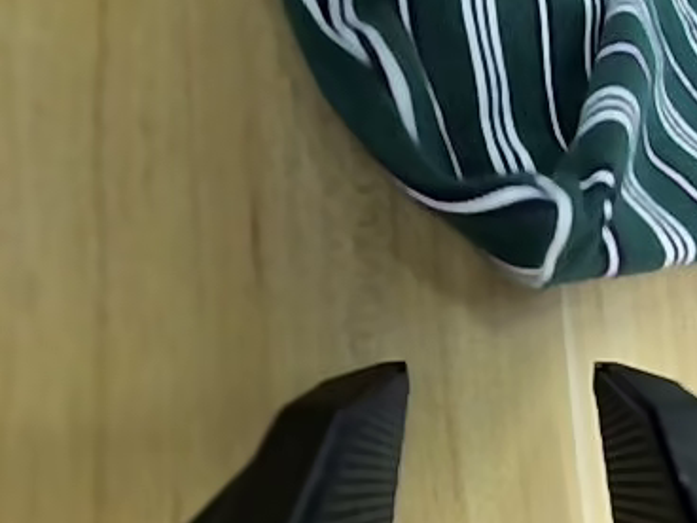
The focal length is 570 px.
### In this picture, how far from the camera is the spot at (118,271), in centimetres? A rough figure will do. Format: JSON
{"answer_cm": 10}

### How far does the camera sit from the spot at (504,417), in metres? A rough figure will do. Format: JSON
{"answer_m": 0.13}

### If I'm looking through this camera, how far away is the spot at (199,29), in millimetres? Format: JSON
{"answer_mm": 117}

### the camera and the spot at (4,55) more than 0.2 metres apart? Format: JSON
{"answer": false}

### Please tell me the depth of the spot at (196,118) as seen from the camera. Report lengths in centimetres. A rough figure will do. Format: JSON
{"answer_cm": 11}

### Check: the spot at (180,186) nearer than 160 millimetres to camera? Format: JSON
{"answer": true}

